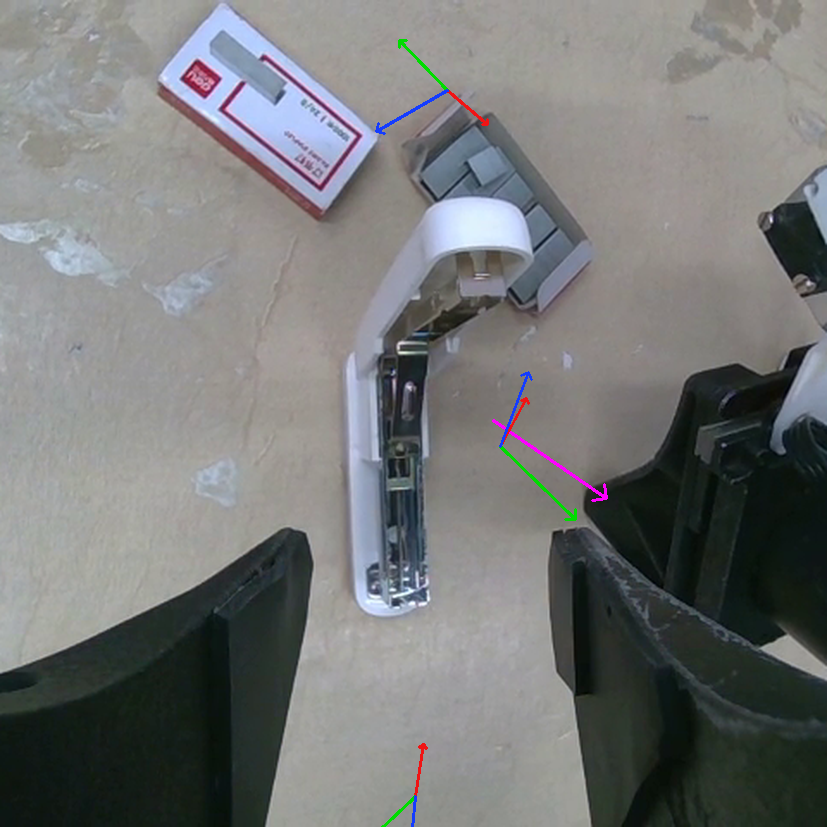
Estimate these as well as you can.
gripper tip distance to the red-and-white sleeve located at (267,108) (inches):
7
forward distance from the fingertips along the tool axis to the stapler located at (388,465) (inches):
3
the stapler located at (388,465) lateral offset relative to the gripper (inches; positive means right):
-1
